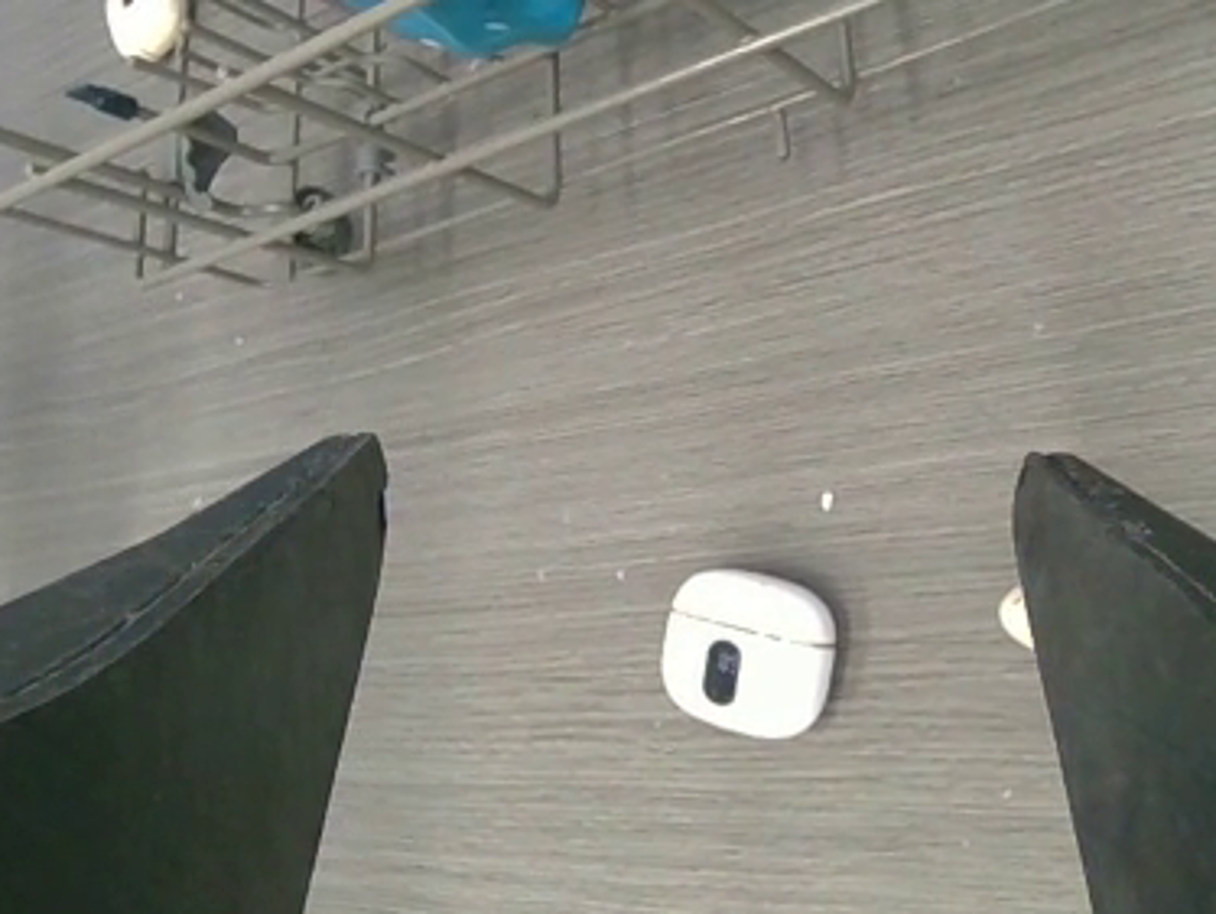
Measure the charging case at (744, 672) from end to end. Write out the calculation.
Actual size: about 4.4 cm
Edge pixels: (733, 730), (764, 577)
Size in the image = sqrt((764 - 733)^2 + (730 - 577)^2) = 156 px
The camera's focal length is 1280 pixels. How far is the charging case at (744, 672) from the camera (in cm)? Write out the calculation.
Depth = focal length * actual size / size in the image = 1280 * 4.4 / 156 = 36.1 cm
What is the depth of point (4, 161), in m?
0.712
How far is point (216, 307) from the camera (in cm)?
57.4
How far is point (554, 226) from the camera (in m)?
0.468
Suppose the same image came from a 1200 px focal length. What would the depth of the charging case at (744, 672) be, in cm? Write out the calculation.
Depth = focal length * actual size / size in the image = 1200 * 4.4 / 156 = 33.8 cm
